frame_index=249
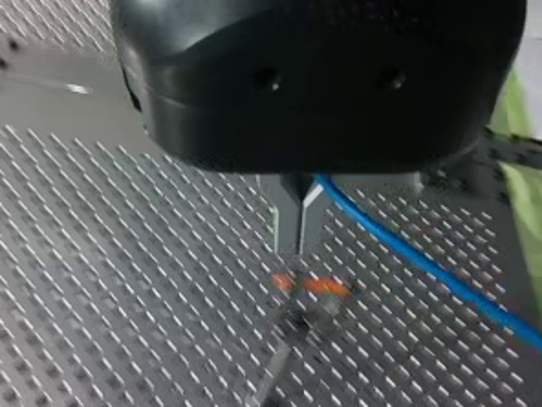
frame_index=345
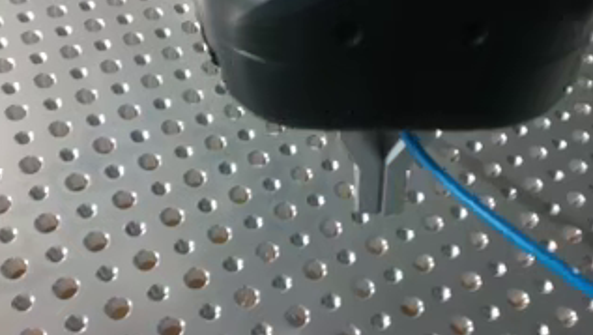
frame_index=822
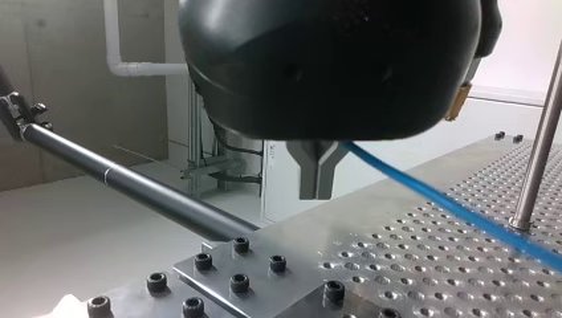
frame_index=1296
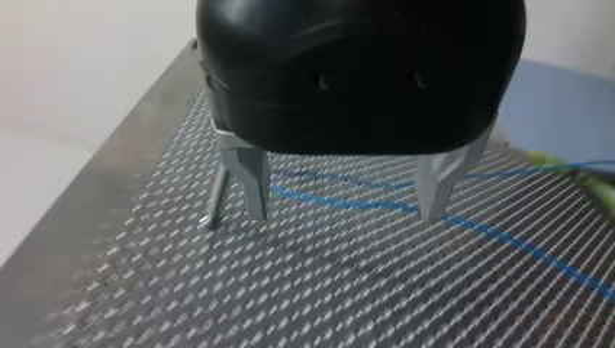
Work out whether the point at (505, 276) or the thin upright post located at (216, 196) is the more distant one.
The point at (505, 276)
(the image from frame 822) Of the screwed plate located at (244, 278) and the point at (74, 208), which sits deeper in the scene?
The point at (74, 208)
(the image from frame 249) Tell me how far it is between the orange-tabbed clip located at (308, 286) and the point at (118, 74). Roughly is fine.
29 centimeters
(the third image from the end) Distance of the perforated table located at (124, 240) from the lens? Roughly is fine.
22 centimeters
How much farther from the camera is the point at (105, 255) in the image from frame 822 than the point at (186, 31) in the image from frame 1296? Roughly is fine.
36 centimeters
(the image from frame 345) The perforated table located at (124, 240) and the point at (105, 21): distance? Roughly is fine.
12 centimeters
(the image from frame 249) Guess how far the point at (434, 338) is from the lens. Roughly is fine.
43 centimeters
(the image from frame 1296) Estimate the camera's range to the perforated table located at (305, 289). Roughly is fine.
41 centimeters
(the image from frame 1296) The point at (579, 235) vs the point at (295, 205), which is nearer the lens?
The point at (295, 205)
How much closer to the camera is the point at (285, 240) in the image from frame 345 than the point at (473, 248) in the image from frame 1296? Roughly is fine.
33 centimeters
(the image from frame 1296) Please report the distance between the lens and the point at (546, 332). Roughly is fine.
47 centimeters
